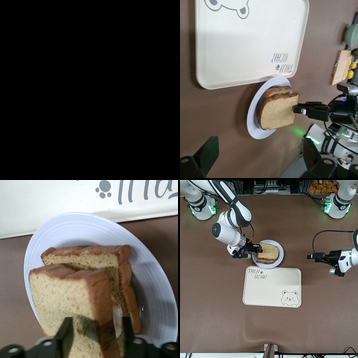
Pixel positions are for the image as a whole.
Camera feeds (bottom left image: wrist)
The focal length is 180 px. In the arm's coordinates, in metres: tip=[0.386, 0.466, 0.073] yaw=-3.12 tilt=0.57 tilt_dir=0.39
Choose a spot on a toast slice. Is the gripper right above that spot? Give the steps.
Toast slice: at (84, 256)
Spot straight below the gripper: (97, 325)
Gap right in the image ~ -0.033 m
Gap up in the image ~ 0.054 m
Image right, in the arm's axes = (cos(yaw), sin(yaw)) = (cos(-3.12), sin(-3.12)) = (-1.000, -0.022)
Image up, in the arm's axes = (-sin(yaw), cos(yaw)) = (0.022, -1.000)
Move = gap right * image right + gap up * image up = -0.033 * (-1.000, -0.022) + 0.054 * (0.022, -1.000) = (0.034, -0.053) m
Goal = tip + move = (0.386, 0.466) + (0.034, -0.053) = (0.420, 0.413) m
Distance to move = sqrt(0.034**2 + (-0.053)**2) = 0.063 m
Lined up (within 0.02 m)? 0.063 >= 0.02, so no
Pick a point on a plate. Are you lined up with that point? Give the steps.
Plate: at (155, 297)
Spot straight below the gripper: (97, 325)
Gap right in the image ~ 0.038 m
Gap up in the image ~ 0.018 m
Image right, in the arm's axes = (cos(yaw), sin(yaw)) = (cos(-3.12), sin(-3.12)) = (-1.000, -0.022)
Image up, in the arm's axes = (-sin(yaw), cos(yaw)) = (0.022, -1.000)
Move = gap right * image right + gap up * image up = 0.038 * (-1.000, -0.022) + 0.018 * (0.022, -1.000) = (-0.038, -0.019) m
Goal = tip + move = (0.386, 0.466) + (-0.038, -0.019) = (0.348, 0.447) m
Distance to move = sqrt((-0.038)**2 + (-0.019)**2) = 0.042 m
Lined up (within 0.02 m)? 0.042 >= 0.02, so no
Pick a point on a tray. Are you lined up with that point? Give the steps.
Tray: at (52, 184)
Spot straight below the gripper: (97, 325)
Gap right in the image ~ -0.112 m
Gap up in the image ~ 0.128 m
Image right, in the arm's axes = (cos(yaw), sin(yaw)) = (cos(-3.12), sin(-3.12)) = (-1.000, -0.022)
Image up, in the arm's axes = (-sin(yaw), cos(yaw)) = (0.022, -1.000)
Move = gap right * image right + gap up * image up = -0.112 * (-1.000, -0.022) + 0.128 * (0.022, -1.000) = (0.115, -0.126) m
Goal = tip + move = (0.386, 0.466) + (0.115, -0.126) = (0.501, 0.340) m
Distance to move = sqrt(0.115**2 + (-0.126)**2) = 0.171 m
Lined up (within 0.02 m)? 0.171 >= 0.02, so no
